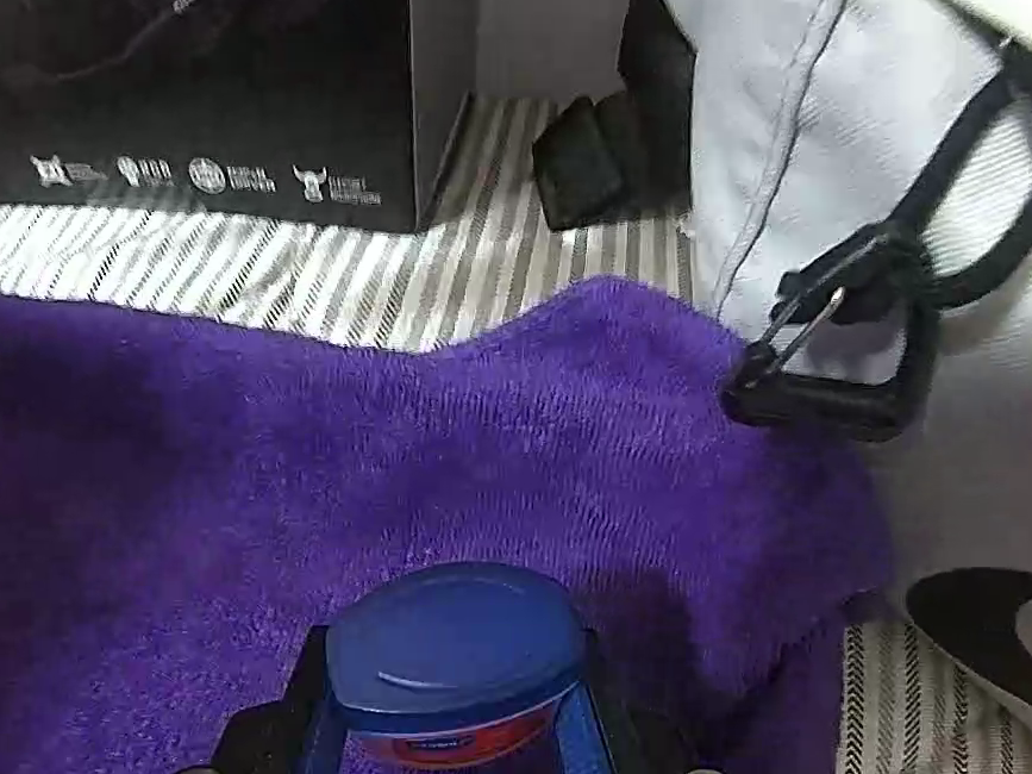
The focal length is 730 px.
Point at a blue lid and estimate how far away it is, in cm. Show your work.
Position in the image: (468, 643)
Opposite edges: (327, 666), (582, 626)
Size in the image = √((582 − 327)² + (666 − 626)²) = 258 px
Physical size ≈ 3.6 cm
Distance = focal length × physical size ÷ size in the image = 730 × 3.6 ÷ 258 = 10.2 cm
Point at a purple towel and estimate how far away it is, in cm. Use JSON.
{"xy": [51, 536], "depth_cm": 15.1}
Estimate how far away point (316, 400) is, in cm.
14.0
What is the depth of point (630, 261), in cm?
21.0
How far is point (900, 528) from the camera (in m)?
0.12
